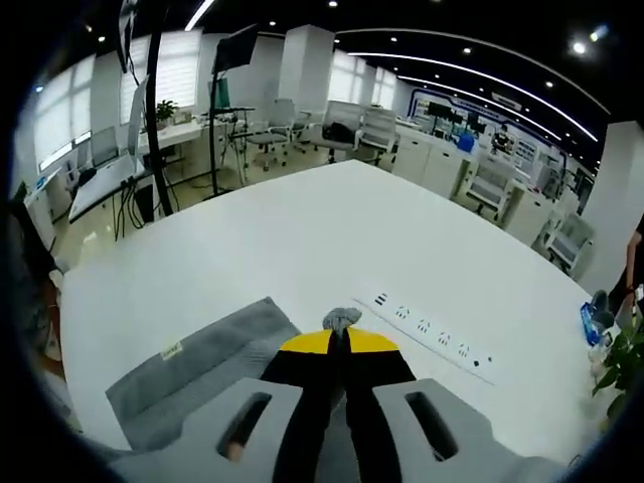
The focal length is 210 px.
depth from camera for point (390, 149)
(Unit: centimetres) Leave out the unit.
238.7
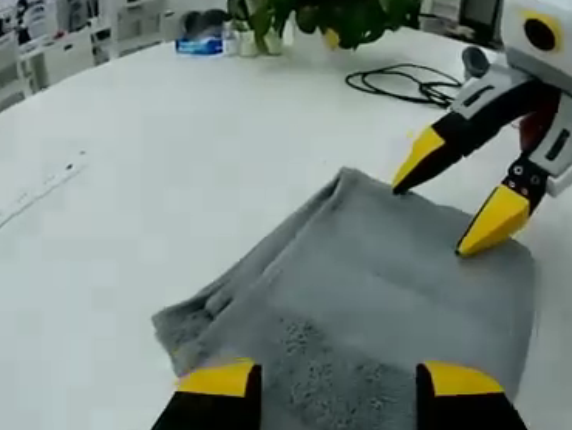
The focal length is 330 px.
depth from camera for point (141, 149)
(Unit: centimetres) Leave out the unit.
36.8
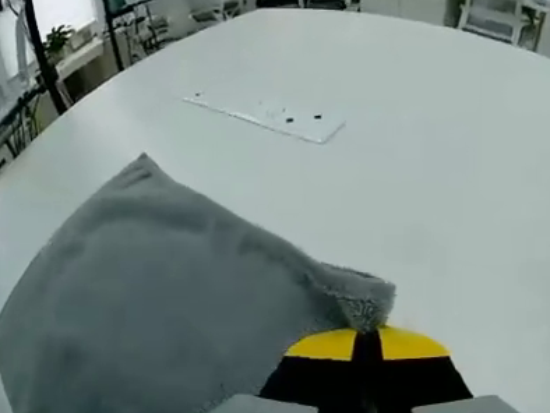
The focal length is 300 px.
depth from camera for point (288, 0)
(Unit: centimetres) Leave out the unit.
208.5
